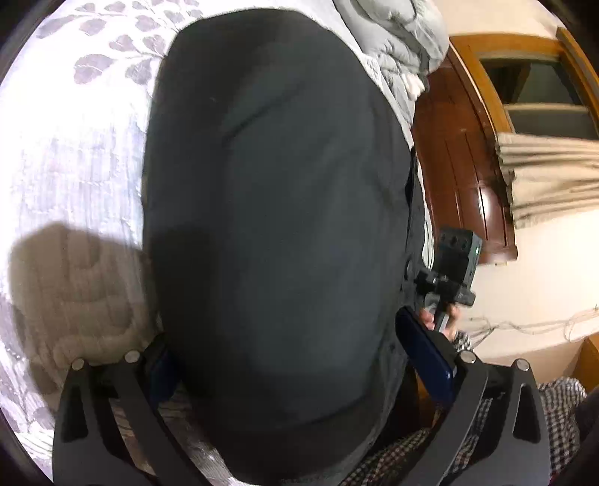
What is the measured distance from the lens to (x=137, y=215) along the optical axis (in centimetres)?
9.1

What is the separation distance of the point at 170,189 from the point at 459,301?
34.2cm

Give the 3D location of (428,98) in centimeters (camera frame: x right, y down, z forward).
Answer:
(82.3, -97.2, 108.9)

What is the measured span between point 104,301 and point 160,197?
0.169ft

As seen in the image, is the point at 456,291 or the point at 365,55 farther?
the point at 365,55

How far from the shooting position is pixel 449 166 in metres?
1.109

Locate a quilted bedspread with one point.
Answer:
[67, 156]

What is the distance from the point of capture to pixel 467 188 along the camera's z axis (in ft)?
3.518

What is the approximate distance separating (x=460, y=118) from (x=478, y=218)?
2.110 feet

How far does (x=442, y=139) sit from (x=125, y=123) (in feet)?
4.992

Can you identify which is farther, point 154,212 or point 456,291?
point 456,291

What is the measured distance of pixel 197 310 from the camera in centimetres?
7.8

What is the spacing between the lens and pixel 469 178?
1060mm

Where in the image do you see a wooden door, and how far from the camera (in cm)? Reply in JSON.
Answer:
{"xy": [461, 160], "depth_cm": 107.0}

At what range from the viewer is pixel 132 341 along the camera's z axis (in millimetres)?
79

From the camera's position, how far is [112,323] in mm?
73

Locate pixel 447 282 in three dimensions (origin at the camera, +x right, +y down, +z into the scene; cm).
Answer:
(17.7, 3.8, 23.9)

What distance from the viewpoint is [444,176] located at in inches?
44.55
